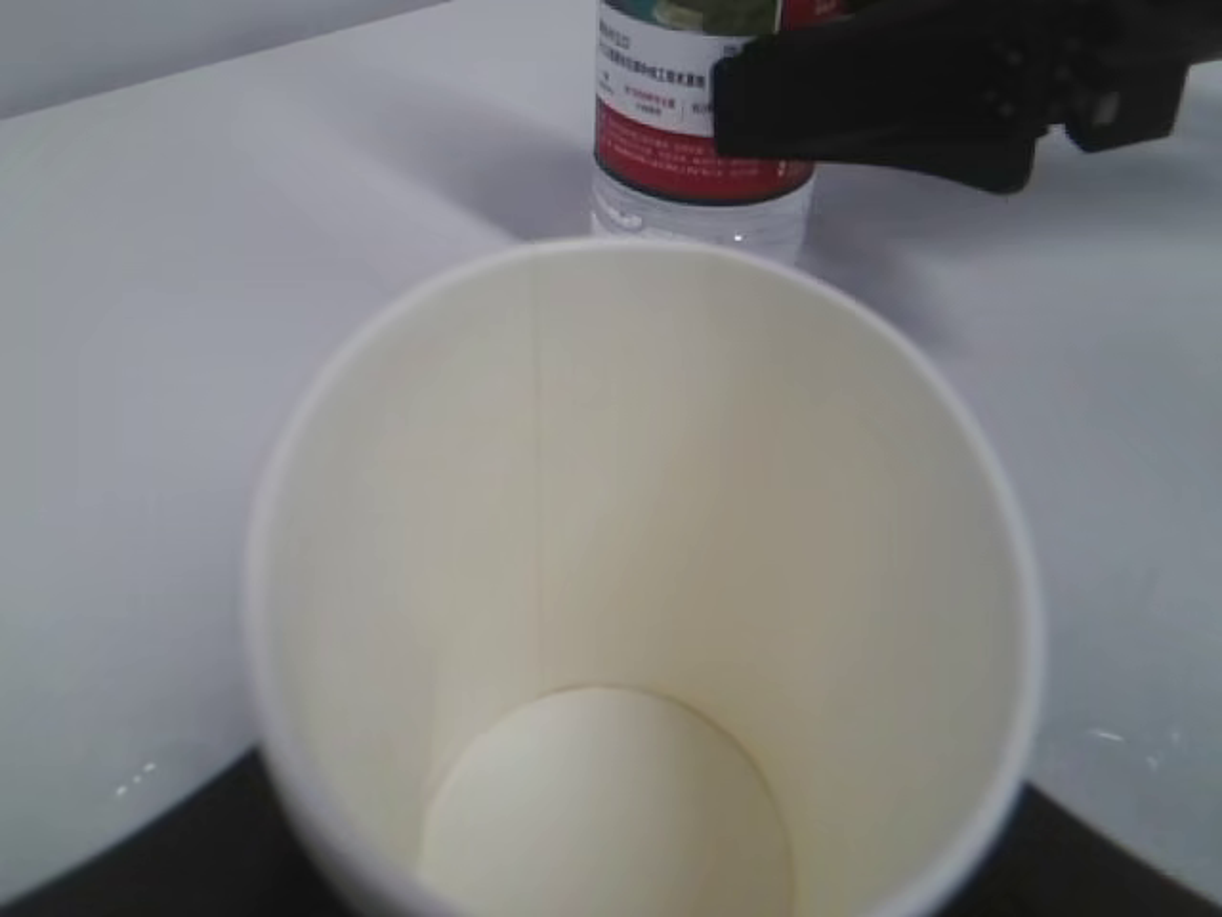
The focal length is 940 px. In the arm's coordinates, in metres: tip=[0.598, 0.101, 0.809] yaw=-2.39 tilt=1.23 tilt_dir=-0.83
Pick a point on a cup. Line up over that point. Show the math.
Cup: at (697, 734)
Going straight down, the gripper lands at: (611, 835)
Gap right in the picture ≈ 0.015 m
Gap up in the picture ≈ 0.017 m
Picture right, in the arm's axes = (cos(yaw), sin(yaw)) = (cos(-2.39), sin(-2.39)) = (-0.731, -0.683)
Picture up, in the arm's axes = (-sin(yaw), cos(yaw)) = (0.683, -0.731)
Move = gap right * picture right + gap up * picture up = 0.015 * (-0.731, -0.683) + 0.017 * (0.683, -0.731) = (0.001, -0.023) m
New position = tip + move = (0.598, 0.101) + (0.001, -0.023) = (0.599, 0.078) m
Distance to move = sqrt(0.001^2 + (-0.023)^2) = 0.023 m
Lined up already (within 0.02 m)? 0.023 >= 0.02, so no
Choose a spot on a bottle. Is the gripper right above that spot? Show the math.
Bottle: at (663, 186)
Going straight down, the gripper lands at: (611, 835)
Gap right in the picture ≈ 0.011 m
Gap up in the picture ≈ 0.165 m
Picture right, in the arm's axes = (cos(yaw), sin(yaw)) = (cos(-2.39), sin(-2.39)) = (-0.731, -0.683)
Picture up, in the arm's axes = (-sin(yaw), cos(yaw)) = (0.683, -0.731)
Move = gap right * picture right + gap up * picture up = 0.011 * (-0.731, -0.683) + 0.165 * (0.683, -0.731) = (0.105, -0.128) m
New position = tip + move = (0.598, 0.101) + (0.105, -0.128) = (0.703, -0.027) m
Distance to move = sqrt(0.105^2 + (-0.128)^2) = 0.166 m
Lined up (within 0.02 m)? 0.166 >= 0.02, so no
